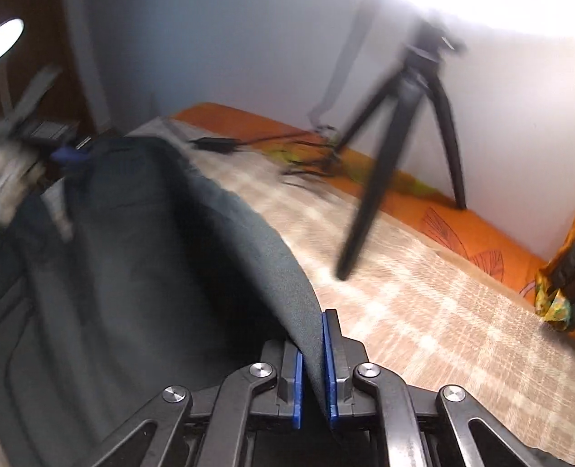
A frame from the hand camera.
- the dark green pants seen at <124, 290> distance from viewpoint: 17.2 centimetres.
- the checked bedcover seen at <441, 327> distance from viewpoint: 16.9 centimetres.
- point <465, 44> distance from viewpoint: 15.3 centimetres.
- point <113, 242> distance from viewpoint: 20.4 centimetres.
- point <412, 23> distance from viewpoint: 17.0 centimetres.
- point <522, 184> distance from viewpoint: 18.5 centimetres.
